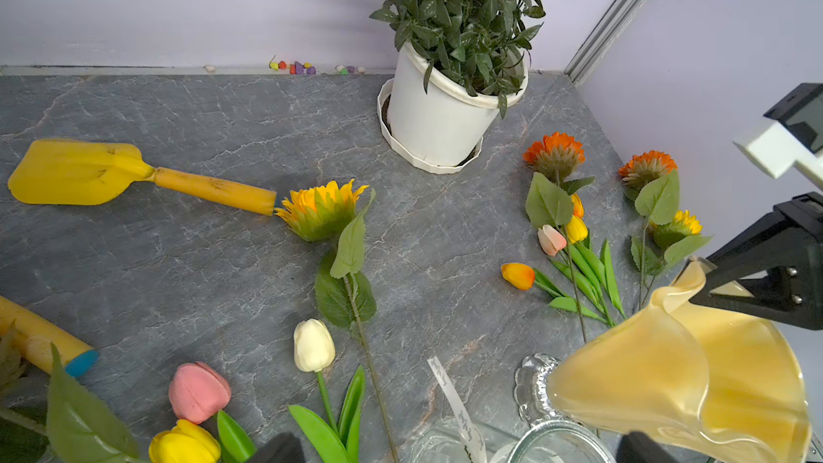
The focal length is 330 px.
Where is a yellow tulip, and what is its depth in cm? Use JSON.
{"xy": [183, 449], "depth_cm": 23.8}
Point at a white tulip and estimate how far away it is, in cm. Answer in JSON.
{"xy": [314, 349], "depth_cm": 29.8}
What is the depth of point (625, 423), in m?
0.257
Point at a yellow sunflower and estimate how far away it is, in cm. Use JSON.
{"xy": [317, 214], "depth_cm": 32.6}
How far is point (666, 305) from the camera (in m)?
0.228
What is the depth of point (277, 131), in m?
0.404
